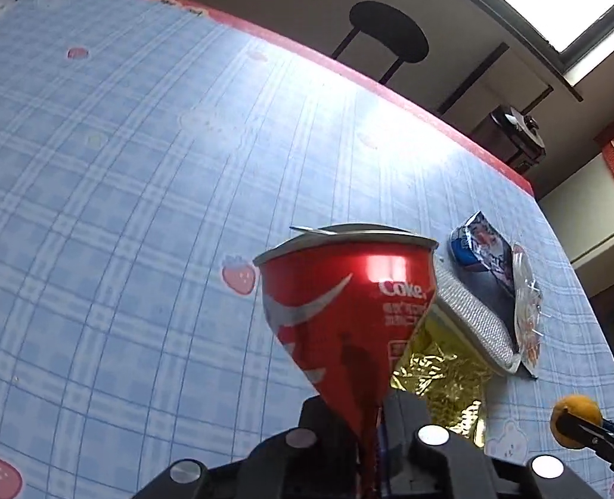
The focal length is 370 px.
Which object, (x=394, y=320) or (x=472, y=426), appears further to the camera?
(x=472, y=426)

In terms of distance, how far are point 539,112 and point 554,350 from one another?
1486mm

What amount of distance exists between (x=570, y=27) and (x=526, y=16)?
0.26 metres

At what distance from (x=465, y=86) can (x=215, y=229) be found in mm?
1438

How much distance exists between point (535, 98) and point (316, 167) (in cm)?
152.6

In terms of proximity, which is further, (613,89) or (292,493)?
(613,89)

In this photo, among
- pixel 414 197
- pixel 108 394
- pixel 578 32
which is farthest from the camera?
pixel 578 32

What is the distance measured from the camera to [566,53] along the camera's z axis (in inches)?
49.06

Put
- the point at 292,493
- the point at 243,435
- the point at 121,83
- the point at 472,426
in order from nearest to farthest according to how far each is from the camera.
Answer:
the point at 292,493
the point at 243,435
the point at 472,426
the point at 121,83

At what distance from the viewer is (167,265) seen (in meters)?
0.23

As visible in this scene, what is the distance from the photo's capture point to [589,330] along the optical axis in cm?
41.7

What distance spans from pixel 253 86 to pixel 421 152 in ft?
0.79

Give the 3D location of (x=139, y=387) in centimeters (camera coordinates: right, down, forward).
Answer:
(-9.9, 7.5, 18.4)

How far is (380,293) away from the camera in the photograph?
7.2 centimetres

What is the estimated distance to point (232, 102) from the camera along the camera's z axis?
35.2 centimetres

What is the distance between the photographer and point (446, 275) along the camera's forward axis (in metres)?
0.33

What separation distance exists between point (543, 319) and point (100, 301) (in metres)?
0.49

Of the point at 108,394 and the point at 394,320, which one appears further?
the point at 108,394

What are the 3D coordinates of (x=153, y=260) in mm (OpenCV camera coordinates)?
(-103, 6, 231)

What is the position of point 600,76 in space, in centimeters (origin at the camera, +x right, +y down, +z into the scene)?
(131.0, -85.8, 115.3)

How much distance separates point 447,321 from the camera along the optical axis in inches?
10.58

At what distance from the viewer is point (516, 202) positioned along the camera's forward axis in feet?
1.81

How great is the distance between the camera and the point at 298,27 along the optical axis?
1.14m
